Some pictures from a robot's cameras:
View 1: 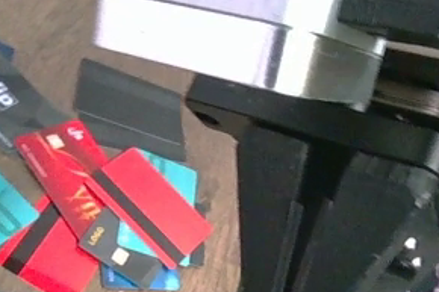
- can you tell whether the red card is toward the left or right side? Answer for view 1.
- left
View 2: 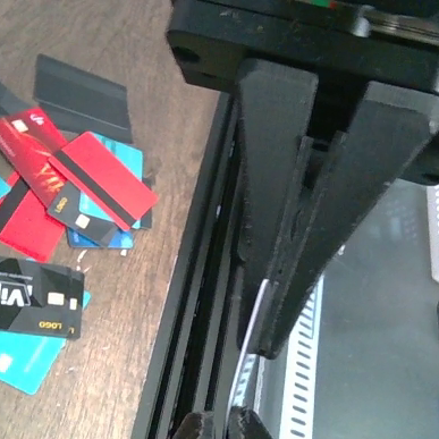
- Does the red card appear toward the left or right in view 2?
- left
